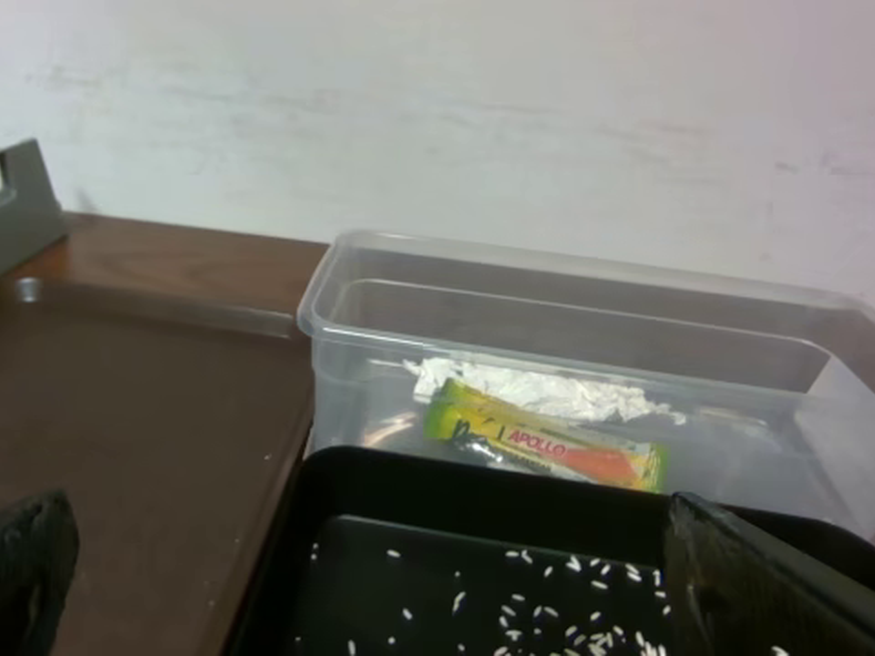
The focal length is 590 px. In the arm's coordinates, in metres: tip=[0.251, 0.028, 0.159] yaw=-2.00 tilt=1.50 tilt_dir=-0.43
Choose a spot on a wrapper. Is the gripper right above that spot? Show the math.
Wrapper: pixel (556, 438)
Going straight down, the gripper lands: below the image
Error right in the image ≈ 0.103 m
Error up in the image ≈ 0.175 m
Image right, in the arm's axes = (cos(yaw), sin(yaw)) = (cos(-2.00), sin(-2.00)) = (-0.416, -0.909)
Image up, in the arm's axes = (-sin(yaw), cos(yaw)) = (0.909, -0.416)
Move = error right × image right + error up × image up = 0.103 × (-0.416, -0.909) + 0.175 × (0.909, -0.416) = (0.116, -0.166) m
Target = tip + move = (0.251, 0.028) + (0.116, -0.166) = (0.367, -0.138) m
Length of the move = √(0.116² + (-0.166)²) = 0.203 m
Lined up (within 0.02 m)? 0.203 ≥ 0.02, so no
